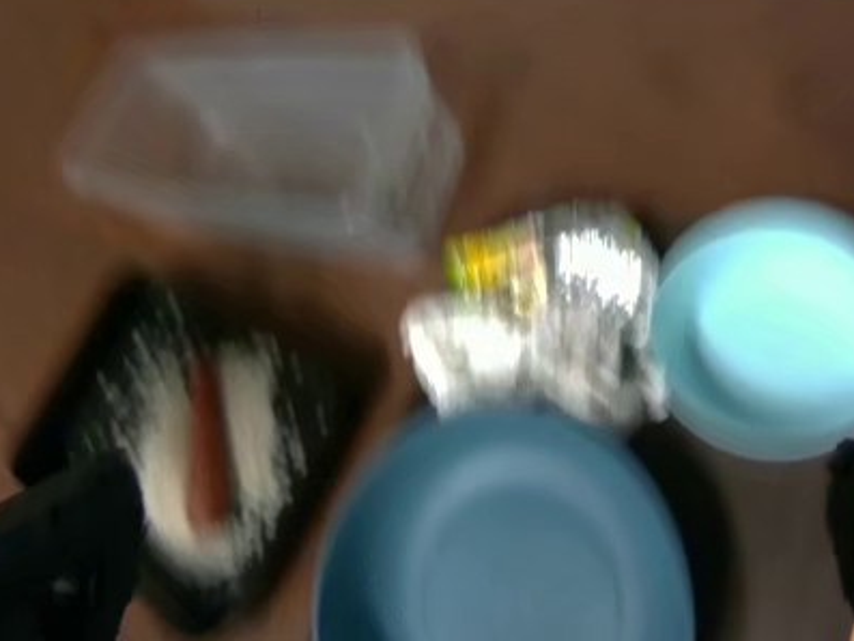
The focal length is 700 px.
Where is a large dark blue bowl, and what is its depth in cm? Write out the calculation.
Position in the image: (502, 540)
Endpoints: (336, 526), (672, 526)
Span in pixels = 672 - 336 = 336 px
True span: about 18.3 cm
Depth = focal length * true span / span in pixels = 700 * 18.3 / 336 = 38.1 cm
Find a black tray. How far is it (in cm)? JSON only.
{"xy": [330, 373], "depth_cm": 48.6}
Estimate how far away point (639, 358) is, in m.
0.38
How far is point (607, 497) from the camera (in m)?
0.37
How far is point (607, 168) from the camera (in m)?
0.46
